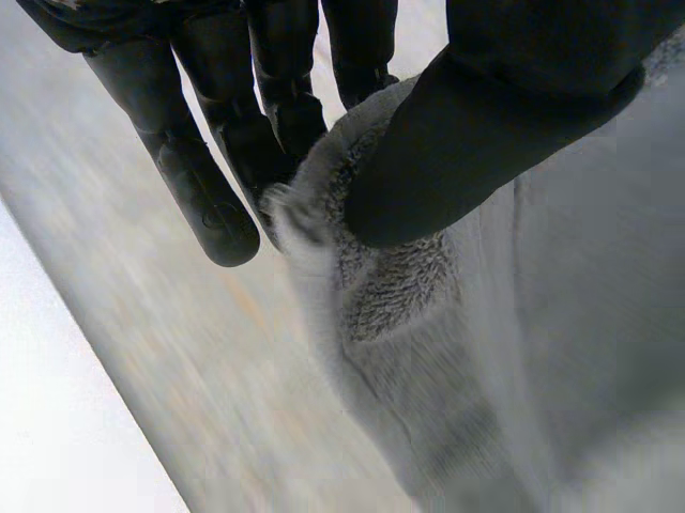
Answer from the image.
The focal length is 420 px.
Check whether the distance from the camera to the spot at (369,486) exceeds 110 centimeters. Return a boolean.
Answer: false
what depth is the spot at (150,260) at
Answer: 62.6 centimeters
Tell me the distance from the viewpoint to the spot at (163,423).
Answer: 58.1 centimeters
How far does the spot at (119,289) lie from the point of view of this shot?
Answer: 62.5 centimeters
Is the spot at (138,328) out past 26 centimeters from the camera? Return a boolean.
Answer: true
